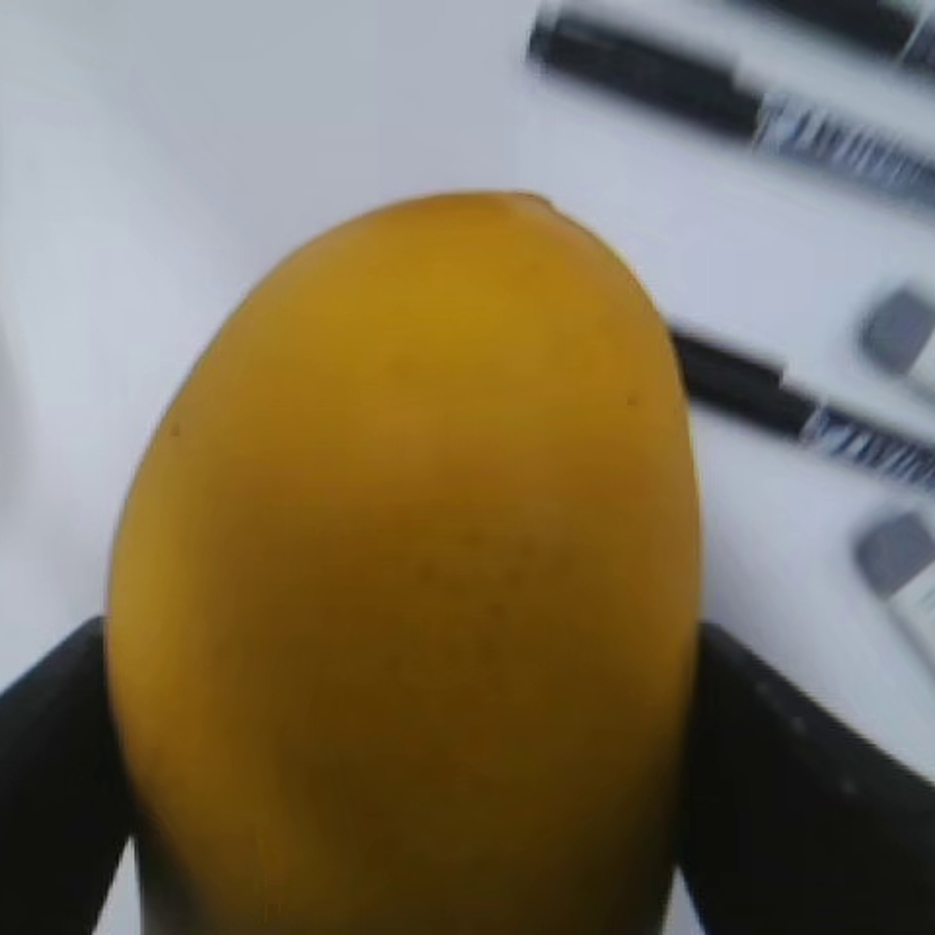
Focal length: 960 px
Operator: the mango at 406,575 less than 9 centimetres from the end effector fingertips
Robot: Yes.
